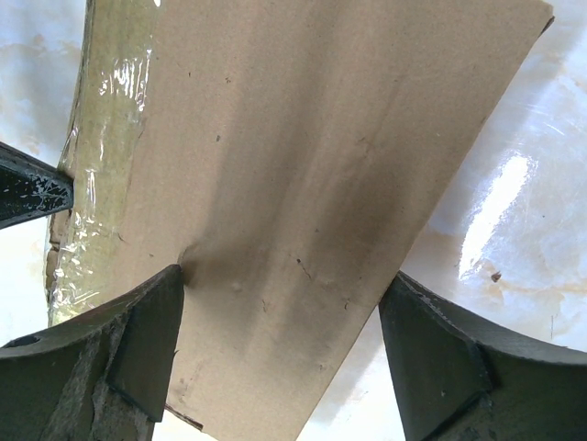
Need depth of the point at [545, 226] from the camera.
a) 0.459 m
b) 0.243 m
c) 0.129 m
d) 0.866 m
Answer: c
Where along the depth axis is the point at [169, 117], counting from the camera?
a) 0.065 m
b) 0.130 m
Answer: b
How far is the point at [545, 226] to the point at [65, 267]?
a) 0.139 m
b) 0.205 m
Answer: b
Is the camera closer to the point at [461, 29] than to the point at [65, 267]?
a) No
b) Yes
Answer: b
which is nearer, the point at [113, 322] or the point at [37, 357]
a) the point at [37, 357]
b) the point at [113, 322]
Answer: a
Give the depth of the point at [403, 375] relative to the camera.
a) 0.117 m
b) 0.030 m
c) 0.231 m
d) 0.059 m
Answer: a
